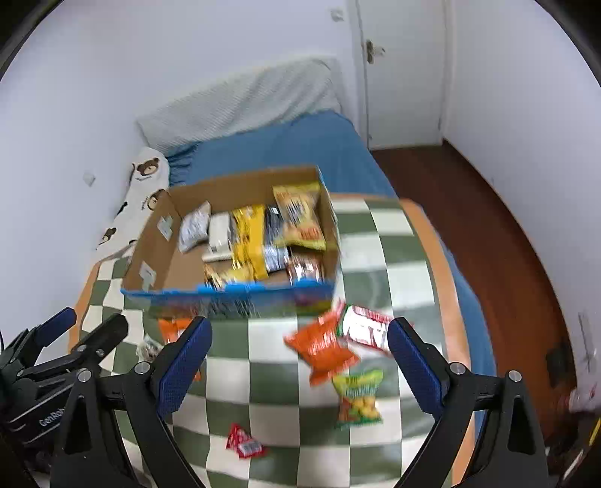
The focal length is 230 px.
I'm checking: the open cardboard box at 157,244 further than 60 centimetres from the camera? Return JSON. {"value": false}
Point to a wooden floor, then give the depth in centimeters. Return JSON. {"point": [488, 225], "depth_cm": 126.2}
